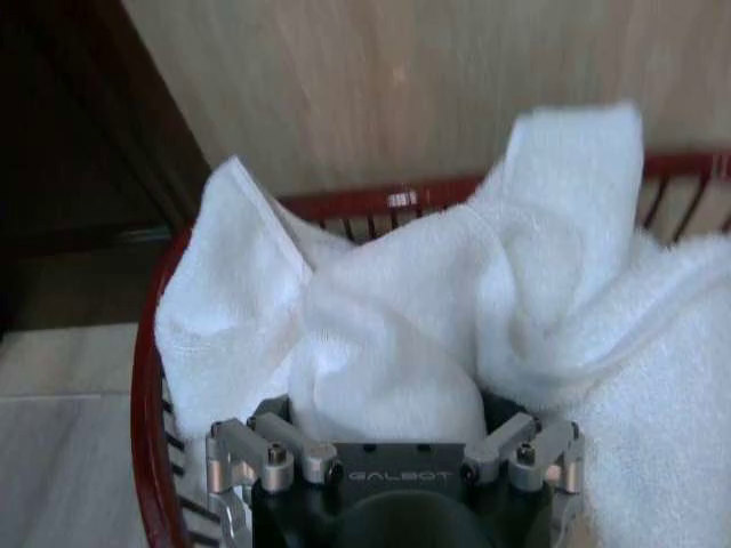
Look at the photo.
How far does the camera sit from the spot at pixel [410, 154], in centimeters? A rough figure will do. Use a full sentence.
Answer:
Looking through the camera, the spot at pixel [410, 154] is about 27 centimeters away.
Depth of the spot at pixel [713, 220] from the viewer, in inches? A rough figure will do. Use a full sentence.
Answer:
Relative to the camera, the spot at pixel [713, 220] sits at a depth of 11 inches.
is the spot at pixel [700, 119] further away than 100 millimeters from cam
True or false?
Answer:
True.
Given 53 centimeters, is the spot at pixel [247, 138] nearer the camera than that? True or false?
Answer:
True.
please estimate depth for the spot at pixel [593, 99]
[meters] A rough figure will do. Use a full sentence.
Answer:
The range from the camera to the spot at pixel [593, 99] is 0.23 meters.
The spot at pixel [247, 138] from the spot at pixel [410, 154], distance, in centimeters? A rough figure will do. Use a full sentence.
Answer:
The real-world distance between the spot at pixel [247, 138] and the spot at pixel [410, 154] is approximately 13 centimeters.
